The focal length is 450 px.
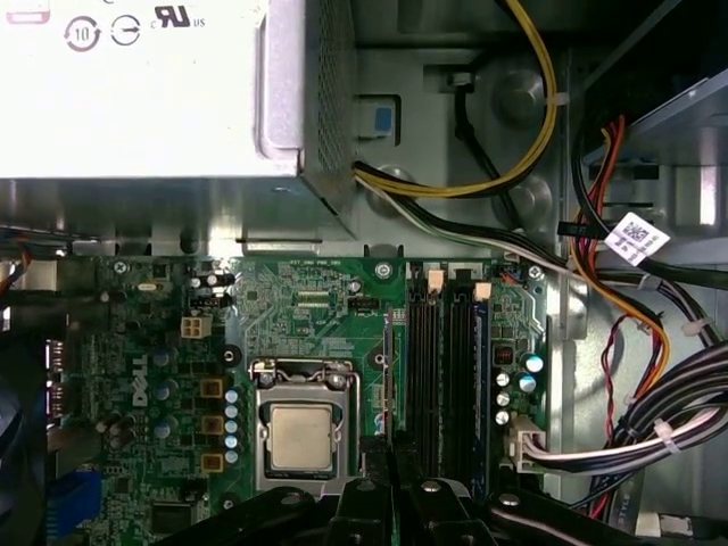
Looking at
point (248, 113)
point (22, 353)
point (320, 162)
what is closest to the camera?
point (248, 113)

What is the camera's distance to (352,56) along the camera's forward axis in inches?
7.51

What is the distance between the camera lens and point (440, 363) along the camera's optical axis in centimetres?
21.3

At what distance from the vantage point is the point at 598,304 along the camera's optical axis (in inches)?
8.76

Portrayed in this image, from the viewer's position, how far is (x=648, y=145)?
0.186m

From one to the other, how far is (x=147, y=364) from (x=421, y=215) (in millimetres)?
155

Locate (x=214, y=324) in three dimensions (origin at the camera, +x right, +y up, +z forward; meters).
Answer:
(-0.073, -0.023, 0.224)

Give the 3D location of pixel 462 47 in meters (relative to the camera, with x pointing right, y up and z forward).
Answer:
(0.051, 0.116, 0.225)

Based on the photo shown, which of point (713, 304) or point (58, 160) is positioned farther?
point (713, 304)

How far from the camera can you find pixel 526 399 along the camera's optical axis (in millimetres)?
212

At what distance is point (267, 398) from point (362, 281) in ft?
0.238

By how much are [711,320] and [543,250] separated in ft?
0.223

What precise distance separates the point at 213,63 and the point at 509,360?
177mm

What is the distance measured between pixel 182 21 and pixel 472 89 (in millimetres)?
177

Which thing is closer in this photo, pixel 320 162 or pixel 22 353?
pixel 320 162

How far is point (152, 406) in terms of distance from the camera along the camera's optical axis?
22.6 centimetres

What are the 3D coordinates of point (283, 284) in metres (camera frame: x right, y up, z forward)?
(-0.038, -0.004, 0.223)

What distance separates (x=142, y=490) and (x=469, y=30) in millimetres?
277

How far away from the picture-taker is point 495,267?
215mm

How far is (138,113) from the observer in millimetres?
81

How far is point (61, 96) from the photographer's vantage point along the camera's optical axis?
8.2cm

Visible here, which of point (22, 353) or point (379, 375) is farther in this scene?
point (379, 375)

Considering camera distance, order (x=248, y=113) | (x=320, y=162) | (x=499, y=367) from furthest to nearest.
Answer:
(x=499, y=367) → (x=320, y=162) → (x=248, y=113)
